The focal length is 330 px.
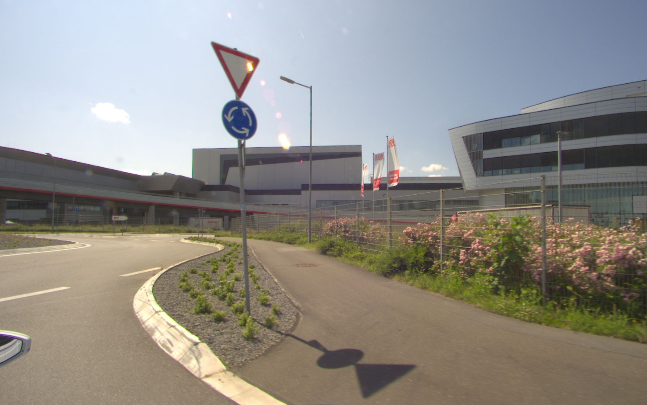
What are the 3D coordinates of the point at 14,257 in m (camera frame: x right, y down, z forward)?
(-10.61, 1.60, 11.35)

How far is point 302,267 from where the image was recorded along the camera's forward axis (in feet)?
32.6

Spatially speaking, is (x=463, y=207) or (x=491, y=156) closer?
(x=463, y=207)

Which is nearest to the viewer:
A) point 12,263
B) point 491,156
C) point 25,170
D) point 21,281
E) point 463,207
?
point 463,207

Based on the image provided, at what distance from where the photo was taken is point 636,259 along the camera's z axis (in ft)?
15.4

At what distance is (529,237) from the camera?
6.94 meters

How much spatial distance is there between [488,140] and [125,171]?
77273 mm

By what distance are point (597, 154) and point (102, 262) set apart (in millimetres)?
55826

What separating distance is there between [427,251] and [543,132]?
50793mm

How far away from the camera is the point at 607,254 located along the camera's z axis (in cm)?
502

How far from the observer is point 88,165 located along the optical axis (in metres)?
67.7

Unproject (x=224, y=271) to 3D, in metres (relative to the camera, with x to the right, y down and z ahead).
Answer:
(-2.84, 1.72, 9.44)

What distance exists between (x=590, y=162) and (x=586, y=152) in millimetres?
1441

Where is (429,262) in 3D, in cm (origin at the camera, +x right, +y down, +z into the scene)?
(257, 126, 807)

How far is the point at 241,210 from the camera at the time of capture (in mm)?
63294

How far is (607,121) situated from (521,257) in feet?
172

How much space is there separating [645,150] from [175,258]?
5585cm

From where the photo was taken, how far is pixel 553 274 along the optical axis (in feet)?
17.2

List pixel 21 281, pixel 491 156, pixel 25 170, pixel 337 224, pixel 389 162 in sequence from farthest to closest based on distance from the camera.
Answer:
pixel 25 170
pixel 491 156
pixel 389 162
pixel 337 224
pixel 21 281

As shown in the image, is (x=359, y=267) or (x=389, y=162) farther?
(x=389, y=162)

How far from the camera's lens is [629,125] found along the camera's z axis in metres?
42.8

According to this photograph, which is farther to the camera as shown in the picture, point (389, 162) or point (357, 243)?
point (389, 162)

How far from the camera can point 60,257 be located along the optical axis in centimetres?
1175
